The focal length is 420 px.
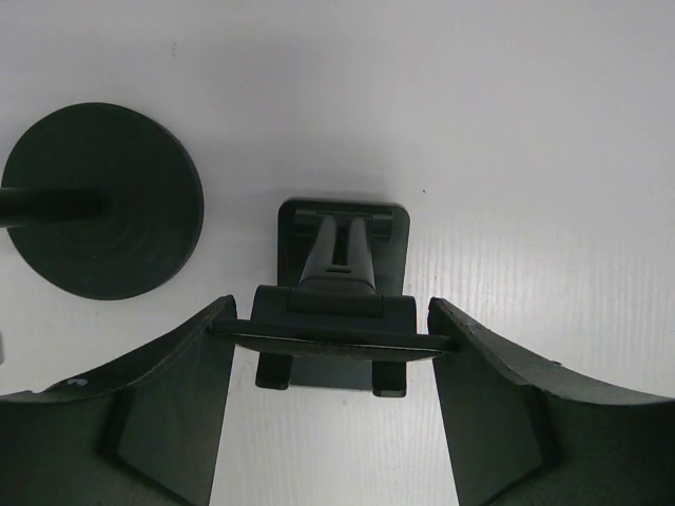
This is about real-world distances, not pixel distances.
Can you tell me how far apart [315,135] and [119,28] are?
129mm

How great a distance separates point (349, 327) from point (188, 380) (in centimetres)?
5.2

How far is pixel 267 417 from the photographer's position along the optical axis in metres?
0.261

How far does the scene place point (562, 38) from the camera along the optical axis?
23.7cm

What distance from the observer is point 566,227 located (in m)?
0.248

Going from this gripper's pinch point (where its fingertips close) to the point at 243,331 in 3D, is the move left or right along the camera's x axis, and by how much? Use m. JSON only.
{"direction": "left", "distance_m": 0.025}

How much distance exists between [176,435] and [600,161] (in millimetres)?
264

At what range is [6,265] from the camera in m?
0.250

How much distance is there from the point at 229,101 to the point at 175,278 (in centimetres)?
11.1

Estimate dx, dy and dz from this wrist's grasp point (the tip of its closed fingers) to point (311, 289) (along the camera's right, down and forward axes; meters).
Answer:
(-0.008, -0.007, -0.009)

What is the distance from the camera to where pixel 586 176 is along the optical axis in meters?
0.245

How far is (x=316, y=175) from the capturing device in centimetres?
24.5

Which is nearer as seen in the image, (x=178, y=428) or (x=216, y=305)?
(x=178, y=428)

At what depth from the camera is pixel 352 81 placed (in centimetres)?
24.0

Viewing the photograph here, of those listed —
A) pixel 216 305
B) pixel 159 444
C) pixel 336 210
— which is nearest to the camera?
pixel 159 444

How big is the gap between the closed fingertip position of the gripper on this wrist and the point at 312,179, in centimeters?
11.6

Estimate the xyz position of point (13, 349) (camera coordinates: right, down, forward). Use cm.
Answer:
(-20.5, 5.6, 25.7)

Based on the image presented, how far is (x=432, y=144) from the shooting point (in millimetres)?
243

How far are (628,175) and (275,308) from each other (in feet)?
0.764

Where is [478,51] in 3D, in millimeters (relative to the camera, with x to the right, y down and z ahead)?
(80, -121, 238)

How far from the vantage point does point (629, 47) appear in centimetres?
23.8

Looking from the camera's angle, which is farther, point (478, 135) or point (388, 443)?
point (388, 443)

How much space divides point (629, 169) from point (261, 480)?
0.299m

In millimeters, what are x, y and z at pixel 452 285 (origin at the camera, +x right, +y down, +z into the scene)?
(69, 15, 252)

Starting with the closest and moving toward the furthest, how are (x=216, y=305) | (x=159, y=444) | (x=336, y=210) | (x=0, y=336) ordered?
1. (x=159, y=444)
2. (x=216, y=305)
3. (x=336, y=210)
4. (x=0, y=336)

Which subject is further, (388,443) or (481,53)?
(388,443)

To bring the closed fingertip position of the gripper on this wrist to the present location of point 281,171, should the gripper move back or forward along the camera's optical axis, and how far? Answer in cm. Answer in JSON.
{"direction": "forward", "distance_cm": 9.5}
